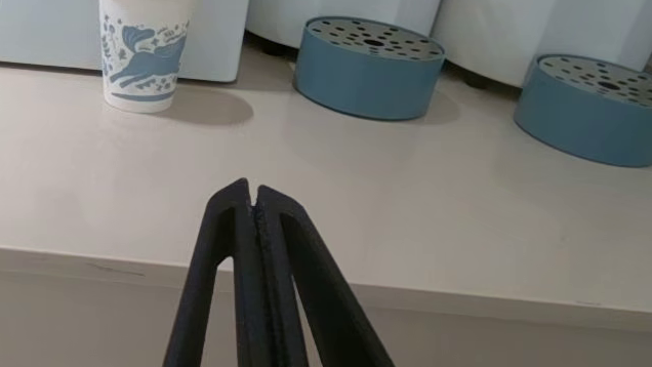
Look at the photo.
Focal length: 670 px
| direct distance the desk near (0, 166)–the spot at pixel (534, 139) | 42.5 cm |
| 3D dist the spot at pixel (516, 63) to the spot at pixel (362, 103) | 17.9 cm |
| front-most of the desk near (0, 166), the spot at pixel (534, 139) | the desk near (0, 166) |
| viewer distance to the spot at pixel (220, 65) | 54.9 cm |
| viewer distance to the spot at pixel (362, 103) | 55.6 cm |
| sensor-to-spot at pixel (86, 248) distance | 32.6 cm |
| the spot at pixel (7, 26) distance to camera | 48.9 cm |
